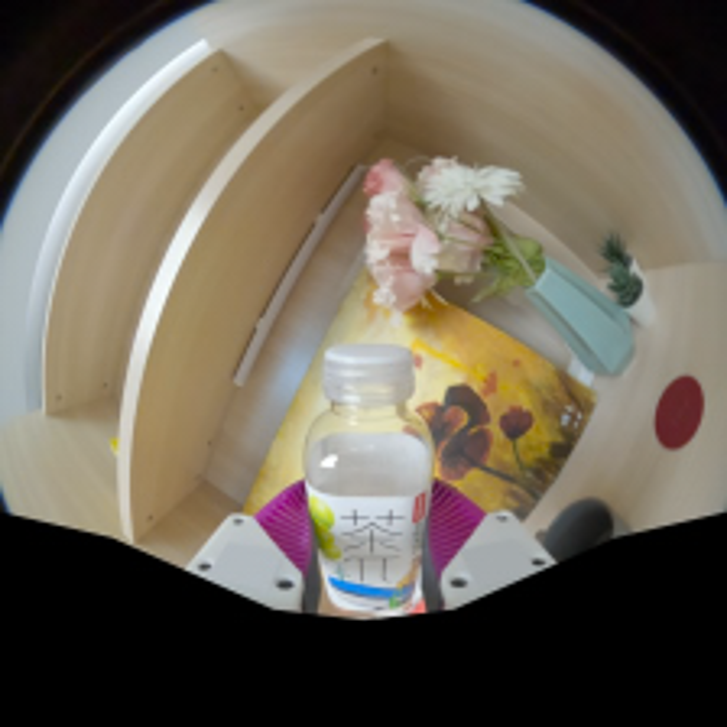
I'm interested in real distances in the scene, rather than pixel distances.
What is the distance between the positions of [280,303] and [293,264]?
0.061m

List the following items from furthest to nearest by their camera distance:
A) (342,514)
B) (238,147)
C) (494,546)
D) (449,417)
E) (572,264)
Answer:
(572,264), (449,417), (238,147), (342,514), (494,546)

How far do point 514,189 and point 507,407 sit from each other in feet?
0.865

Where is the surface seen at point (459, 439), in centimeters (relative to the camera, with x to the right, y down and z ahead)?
(12.5, 10.2, 35.1)

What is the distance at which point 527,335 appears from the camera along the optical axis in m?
0.404

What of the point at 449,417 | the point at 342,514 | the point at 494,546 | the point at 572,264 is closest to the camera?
the point at 494,546

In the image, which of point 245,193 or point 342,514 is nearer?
point 342,514

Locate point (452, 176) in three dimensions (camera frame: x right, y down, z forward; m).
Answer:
(0.093, -0.196, 0.242)

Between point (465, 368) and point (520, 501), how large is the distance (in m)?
0.216

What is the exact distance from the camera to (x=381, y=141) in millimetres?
390

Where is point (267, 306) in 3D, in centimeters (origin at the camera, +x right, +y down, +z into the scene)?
(-14.3, -8.2, 39.7)

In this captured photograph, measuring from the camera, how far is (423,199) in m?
0.251

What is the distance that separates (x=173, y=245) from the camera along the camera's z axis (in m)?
0.181

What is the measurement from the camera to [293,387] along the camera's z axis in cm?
44.3

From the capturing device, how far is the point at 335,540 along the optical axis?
102 millimetres

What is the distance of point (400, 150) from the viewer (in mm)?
392

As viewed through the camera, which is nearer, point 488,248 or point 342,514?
point 342,514

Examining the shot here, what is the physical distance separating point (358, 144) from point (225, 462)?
23.38 inches

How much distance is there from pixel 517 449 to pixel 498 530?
0.980 ft

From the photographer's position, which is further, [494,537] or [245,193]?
[245,193]

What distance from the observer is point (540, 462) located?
32.2cm

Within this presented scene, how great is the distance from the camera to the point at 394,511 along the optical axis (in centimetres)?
9.7

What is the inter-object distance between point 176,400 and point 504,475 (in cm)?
42.8
